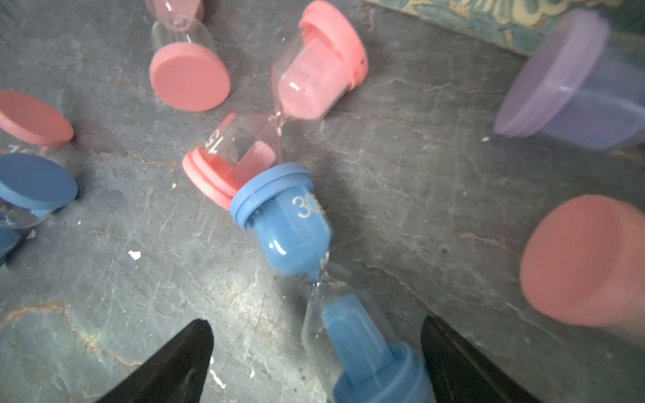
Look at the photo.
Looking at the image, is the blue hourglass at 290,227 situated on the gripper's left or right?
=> My answer: left.
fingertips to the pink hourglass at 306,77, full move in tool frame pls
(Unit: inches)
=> Head 0.2 inches left, 3.5 inches up and 2.6 inches forward.
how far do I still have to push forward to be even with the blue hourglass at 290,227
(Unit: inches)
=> I'd say 0.8 inches.
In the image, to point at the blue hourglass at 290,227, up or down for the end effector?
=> Move up in the image.
